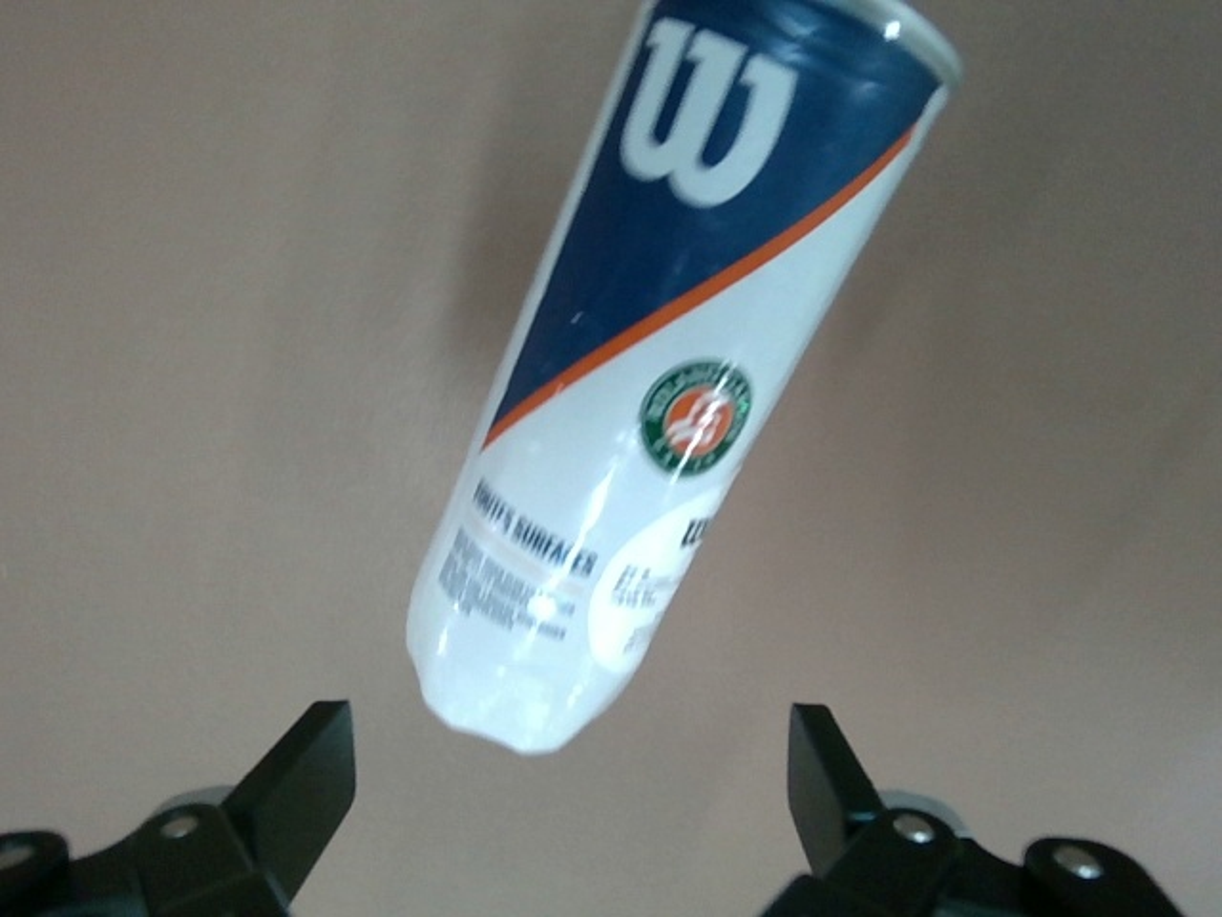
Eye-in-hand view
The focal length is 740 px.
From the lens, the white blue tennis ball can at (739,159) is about 15.0 cm away.
